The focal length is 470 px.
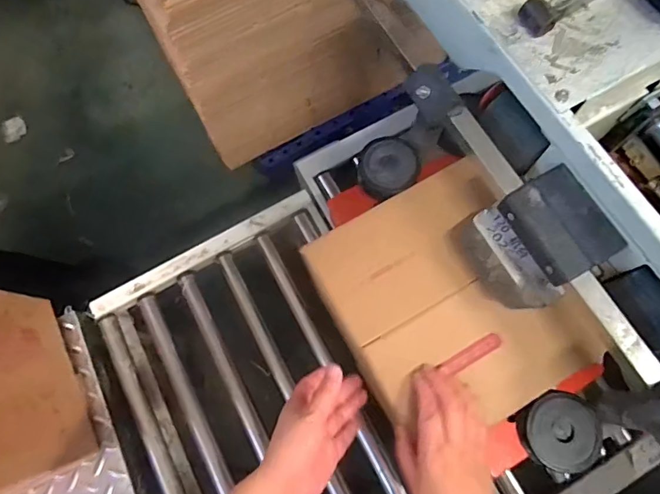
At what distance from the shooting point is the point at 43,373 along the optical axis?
2.324 feet

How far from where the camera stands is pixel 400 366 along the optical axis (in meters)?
0.49

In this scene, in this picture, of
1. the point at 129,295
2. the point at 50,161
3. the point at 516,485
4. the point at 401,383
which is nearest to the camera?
the point at 401,383

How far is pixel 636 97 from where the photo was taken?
456mm

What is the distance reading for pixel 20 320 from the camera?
711mm

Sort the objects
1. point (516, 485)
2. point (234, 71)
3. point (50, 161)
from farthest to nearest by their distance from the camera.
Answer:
point (50, 161), point (234, 71), point (516, 485)

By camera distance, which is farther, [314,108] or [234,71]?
[314,108]

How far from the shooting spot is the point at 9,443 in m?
0.62

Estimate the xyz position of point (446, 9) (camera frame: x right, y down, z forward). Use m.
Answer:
(0.121, -0.245, 0.470)

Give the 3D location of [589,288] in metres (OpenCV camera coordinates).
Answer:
(0.236, 0.037, 0.424)

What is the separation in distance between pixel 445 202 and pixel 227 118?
68.2cm

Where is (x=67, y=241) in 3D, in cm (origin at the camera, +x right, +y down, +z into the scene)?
(-72.7, -1.8, 132.8)

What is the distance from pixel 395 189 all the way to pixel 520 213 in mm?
165

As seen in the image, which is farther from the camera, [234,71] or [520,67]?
[234,71]

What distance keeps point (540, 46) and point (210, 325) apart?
0.64 meters

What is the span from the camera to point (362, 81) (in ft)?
3.98

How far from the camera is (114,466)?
0.75 metres

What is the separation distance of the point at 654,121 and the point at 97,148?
1514mm

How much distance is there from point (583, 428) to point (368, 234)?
29.3 cm

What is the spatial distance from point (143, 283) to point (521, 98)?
67.3 centimetres

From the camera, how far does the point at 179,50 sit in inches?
32.43

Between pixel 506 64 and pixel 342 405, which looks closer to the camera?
pixel 506 64

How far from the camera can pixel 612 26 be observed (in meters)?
0.43
